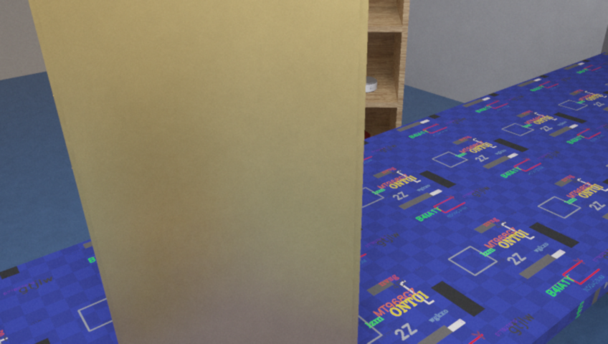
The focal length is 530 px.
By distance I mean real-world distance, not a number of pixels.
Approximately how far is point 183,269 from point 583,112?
112.0cm

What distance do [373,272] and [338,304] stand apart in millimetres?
229

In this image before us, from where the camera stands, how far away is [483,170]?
3.366ft

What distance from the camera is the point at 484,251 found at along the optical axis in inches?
31.52

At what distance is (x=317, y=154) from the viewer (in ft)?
1.513

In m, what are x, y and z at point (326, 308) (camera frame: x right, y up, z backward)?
(0.023, -0.142, -0.545)

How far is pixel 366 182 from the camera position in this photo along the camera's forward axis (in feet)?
3.271

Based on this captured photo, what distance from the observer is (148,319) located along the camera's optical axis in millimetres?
553

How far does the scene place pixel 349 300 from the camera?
0.540 meters

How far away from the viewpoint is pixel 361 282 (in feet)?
2.439

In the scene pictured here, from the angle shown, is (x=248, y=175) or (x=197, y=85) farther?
(x=248, y=175)

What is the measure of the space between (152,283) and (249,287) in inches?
3.84

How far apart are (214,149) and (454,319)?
1.334 feet

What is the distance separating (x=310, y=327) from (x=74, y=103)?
12.66 inches

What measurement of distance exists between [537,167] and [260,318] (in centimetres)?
71.6

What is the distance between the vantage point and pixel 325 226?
49.7cm

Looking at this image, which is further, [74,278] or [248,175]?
[74,278]

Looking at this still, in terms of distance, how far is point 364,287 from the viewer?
0.734 m

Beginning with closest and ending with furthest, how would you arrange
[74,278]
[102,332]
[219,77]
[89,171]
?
[219,77], [89,171], [102,332], [74,278]

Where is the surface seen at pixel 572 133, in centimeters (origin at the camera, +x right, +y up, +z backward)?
(59.7, 8.5, -116.9)

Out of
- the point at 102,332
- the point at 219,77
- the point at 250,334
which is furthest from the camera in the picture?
the point at 102,332

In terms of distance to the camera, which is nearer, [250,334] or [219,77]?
[219,77]

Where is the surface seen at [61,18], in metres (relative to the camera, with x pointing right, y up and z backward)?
(-0.187, 0.119, -0.406)
